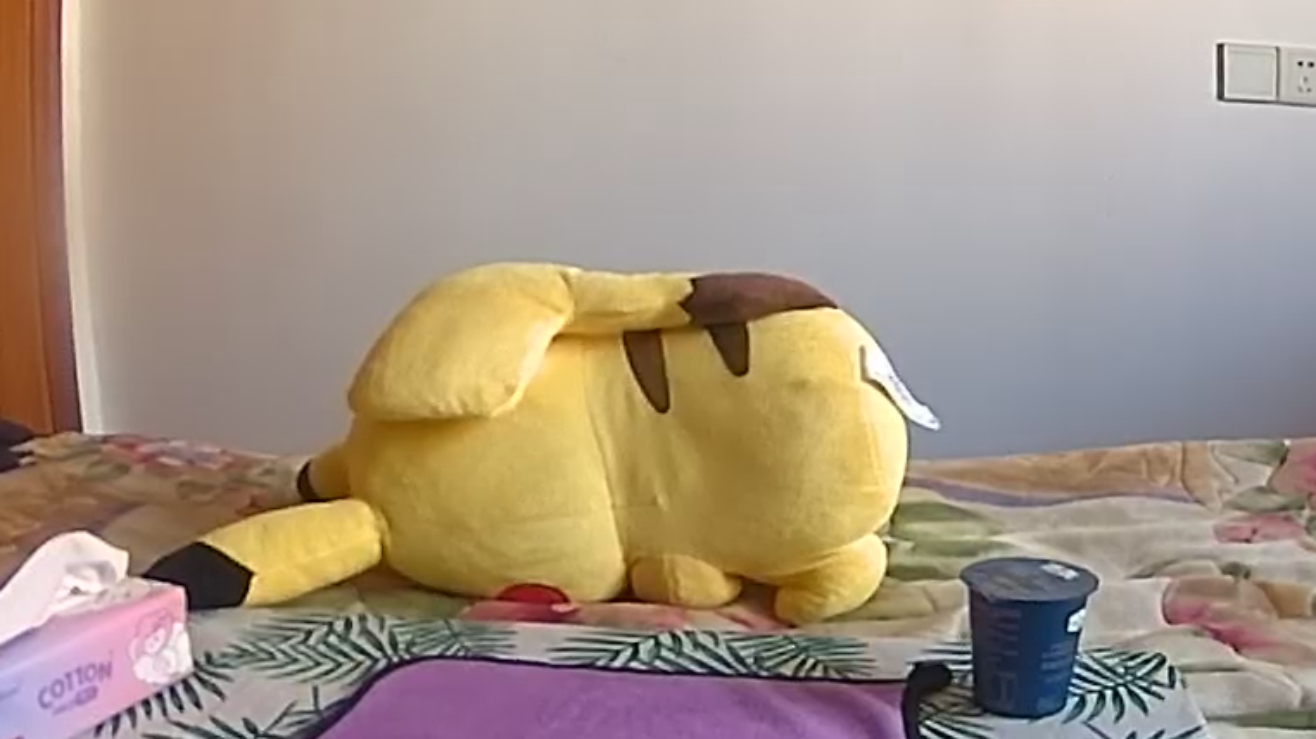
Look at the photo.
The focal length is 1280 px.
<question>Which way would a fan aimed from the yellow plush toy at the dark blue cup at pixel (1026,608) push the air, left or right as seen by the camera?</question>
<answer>right</answer>
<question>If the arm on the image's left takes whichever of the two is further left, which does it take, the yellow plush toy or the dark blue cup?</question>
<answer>the yellow plush toy</answer>
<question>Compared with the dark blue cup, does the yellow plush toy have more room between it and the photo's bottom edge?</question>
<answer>yes</answer>
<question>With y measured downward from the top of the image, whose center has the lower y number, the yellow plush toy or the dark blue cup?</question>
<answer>the yellow plush toy</answer>
